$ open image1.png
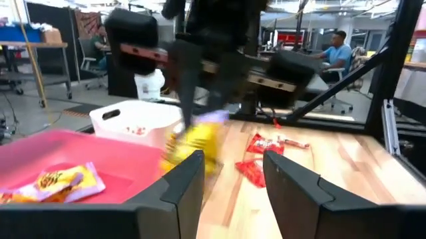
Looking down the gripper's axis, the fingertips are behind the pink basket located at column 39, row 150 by 24.8cm.
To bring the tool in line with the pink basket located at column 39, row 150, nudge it left.
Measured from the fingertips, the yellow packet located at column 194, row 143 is 5.1cm away.
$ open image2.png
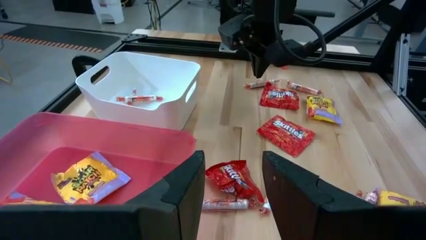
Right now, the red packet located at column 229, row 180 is 20.3cm from the gripper tips.
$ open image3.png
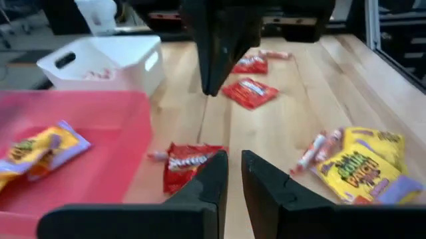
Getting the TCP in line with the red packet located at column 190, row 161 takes 4.1cm to the left and 8.1cm down.
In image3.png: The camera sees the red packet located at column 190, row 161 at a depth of 26.4cm.
